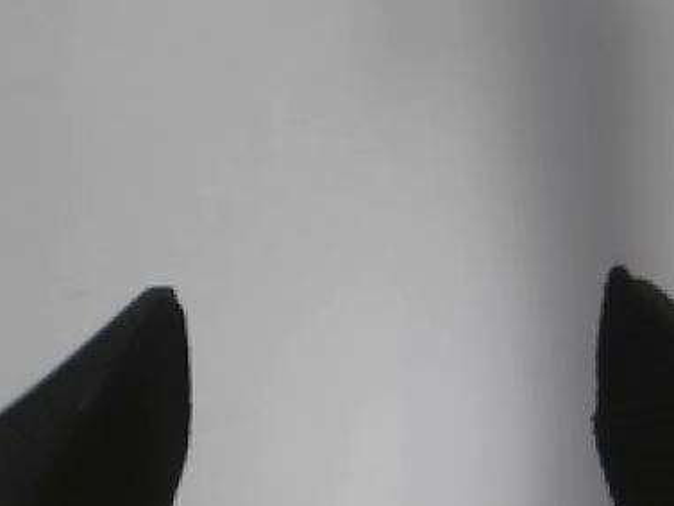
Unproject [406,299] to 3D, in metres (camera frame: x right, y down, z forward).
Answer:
(0.032, 0.021, 0.403)

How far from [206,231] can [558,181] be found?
6.44 inches

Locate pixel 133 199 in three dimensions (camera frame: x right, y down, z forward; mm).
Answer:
(-94, -25, 416)

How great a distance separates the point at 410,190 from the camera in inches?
15.72

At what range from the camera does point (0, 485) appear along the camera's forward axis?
7.9cm

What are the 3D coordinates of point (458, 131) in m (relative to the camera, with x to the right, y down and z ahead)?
(0.055, -0.055, 0.394)

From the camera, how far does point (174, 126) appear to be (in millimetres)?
411

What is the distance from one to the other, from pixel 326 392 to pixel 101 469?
0.32 meters

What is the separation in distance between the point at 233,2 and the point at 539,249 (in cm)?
18.1

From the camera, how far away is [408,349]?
0.41m

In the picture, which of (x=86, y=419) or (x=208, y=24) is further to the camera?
(x=208, y=24)

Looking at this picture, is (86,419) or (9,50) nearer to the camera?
(86,419)

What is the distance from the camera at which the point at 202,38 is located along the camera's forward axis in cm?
40.6

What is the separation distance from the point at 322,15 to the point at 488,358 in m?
0.17

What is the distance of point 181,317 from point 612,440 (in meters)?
0.06

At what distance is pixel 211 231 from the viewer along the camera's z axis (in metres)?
0.41

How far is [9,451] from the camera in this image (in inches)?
3.30

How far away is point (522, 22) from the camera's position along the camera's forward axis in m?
0.39

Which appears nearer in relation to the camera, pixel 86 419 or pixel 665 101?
pixel 86 419

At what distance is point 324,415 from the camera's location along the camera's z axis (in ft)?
1.35

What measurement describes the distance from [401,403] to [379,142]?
119 millimetres
